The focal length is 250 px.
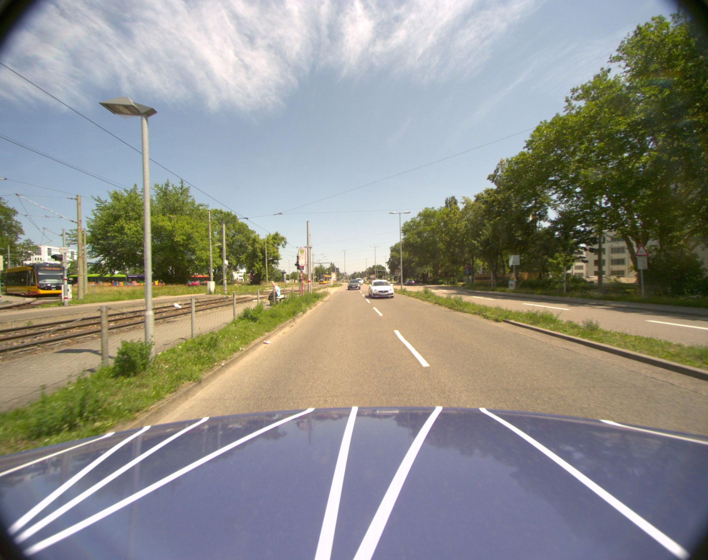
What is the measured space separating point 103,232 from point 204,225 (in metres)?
14.8

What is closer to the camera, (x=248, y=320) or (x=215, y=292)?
(x=248, y=320)

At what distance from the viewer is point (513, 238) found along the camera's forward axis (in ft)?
95.2

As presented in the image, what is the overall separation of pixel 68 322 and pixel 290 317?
9007 millimetres

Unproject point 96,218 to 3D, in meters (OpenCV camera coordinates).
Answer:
(-42.10, -10.43, 40.50)

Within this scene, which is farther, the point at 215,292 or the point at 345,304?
the point at 215,292

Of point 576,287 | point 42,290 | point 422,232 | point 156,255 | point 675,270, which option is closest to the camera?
point 675,270

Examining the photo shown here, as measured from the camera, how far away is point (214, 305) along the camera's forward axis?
1668cm

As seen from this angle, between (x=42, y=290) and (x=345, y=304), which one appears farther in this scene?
(x=42, y=290)

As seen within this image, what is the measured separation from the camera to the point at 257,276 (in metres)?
57.9

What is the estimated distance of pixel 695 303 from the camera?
11557 mm

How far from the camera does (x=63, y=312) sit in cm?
1194

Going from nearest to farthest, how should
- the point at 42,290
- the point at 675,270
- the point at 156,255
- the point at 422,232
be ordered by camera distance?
the point at 675,270 → the point at 42,290 → the point at 156,255 → the point at 422,232

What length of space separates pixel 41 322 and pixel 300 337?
997cm

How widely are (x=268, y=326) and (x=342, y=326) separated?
2619 millimetres

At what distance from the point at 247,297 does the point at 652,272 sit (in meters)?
30.6

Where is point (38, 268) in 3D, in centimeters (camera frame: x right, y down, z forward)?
(-3135, -144, 2459)

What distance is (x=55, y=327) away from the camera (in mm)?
9025

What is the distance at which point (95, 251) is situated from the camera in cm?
4409

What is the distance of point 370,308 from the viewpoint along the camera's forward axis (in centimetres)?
1339

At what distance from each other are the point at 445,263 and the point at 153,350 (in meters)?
68.9

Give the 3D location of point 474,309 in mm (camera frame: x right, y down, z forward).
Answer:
(5024, 1136, 10468)

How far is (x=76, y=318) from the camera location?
33.6 ft
